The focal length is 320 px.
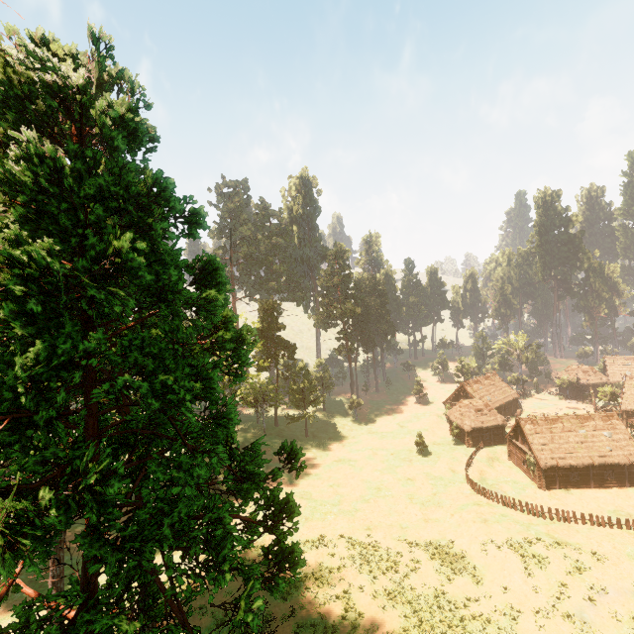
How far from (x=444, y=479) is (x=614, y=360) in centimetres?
5771

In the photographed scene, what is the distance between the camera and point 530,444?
41.5 meters

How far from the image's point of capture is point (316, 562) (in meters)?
29.4

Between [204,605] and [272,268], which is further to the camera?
[272,268]

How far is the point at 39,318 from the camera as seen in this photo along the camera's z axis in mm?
6363

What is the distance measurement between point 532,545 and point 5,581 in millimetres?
36538

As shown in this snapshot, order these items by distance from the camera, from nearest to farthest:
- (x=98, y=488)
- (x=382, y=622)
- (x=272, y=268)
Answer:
(x=98, y=488)
(x=382, y=622)
(x=272, y=268)

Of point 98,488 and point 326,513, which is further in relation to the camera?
point 326,513

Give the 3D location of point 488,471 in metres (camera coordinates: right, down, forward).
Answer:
(24.35, 21.82, 44.91)

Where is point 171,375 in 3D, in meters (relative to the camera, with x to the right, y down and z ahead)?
(-3.32, 1.35, 7.26)

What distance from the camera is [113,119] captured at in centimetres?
814

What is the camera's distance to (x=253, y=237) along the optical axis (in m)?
76.1

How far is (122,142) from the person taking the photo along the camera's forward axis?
696cm

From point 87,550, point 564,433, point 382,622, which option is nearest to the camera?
point 87,550

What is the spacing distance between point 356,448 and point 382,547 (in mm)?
23064

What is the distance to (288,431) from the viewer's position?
5956 cm

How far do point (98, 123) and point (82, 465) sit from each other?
6.75 meters

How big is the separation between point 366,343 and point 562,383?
4341 centimetres

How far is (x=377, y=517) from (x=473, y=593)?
1183cm

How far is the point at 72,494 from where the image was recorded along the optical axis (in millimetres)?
6535

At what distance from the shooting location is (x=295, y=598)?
84.2 ft

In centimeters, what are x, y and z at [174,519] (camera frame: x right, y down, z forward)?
(-314, 448, 700)

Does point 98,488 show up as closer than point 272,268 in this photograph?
Yes
